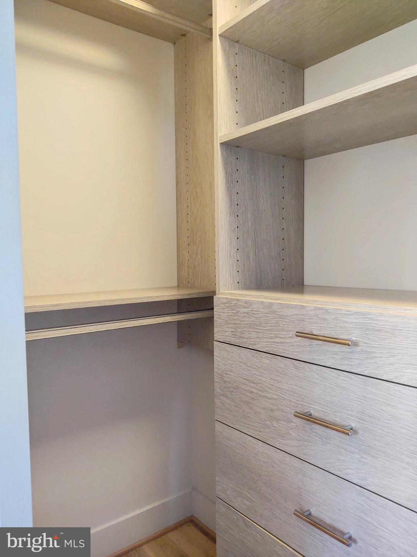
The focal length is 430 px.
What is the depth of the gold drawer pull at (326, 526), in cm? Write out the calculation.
Opposite edges: (294, 510), (352, 542)
Real size: about 14.0 cm
Size in pixels = sqrt((352 - 294)^2 + (542 - 510)^2) = 66 px
Depth = focal length * real size / size in pixels = 430 * 14.0 / 66 = 91.2 cm
